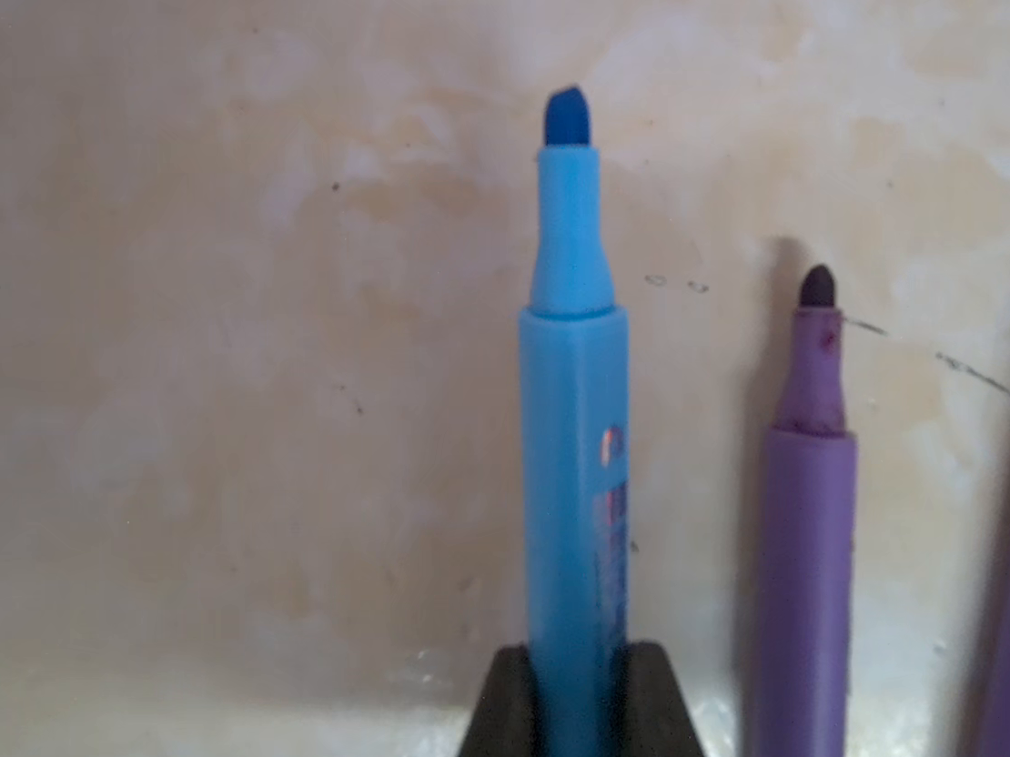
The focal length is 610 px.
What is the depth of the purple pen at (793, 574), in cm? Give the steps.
Real span ≈ 1.5 cm
Opposite edges: (755, 573), (852, 578)
Span in the image = √((852 - 755)² + (578 - 573)²) = 97 px
Depth = focal length × real span / span in the image = 610 × 1.5 / 97 = 9.4 cm
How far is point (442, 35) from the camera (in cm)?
11.1
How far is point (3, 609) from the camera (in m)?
0.12
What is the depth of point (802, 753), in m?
0.10
